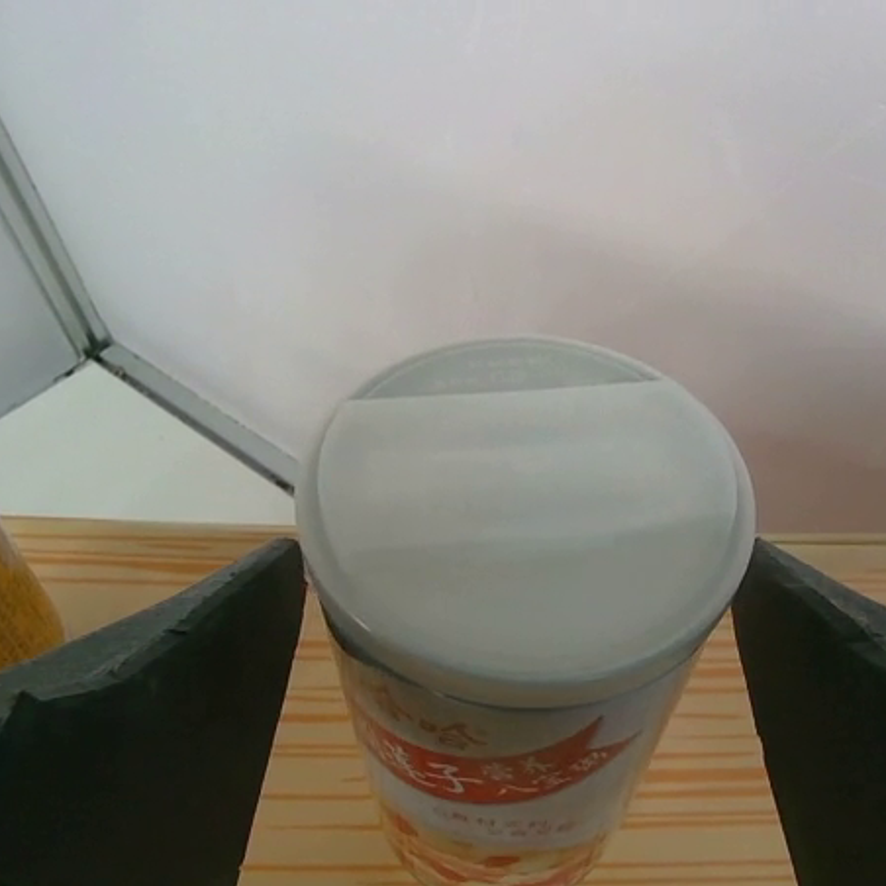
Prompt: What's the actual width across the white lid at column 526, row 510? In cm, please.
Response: around 6.2cm

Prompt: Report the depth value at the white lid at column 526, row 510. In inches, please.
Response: around 4.1in

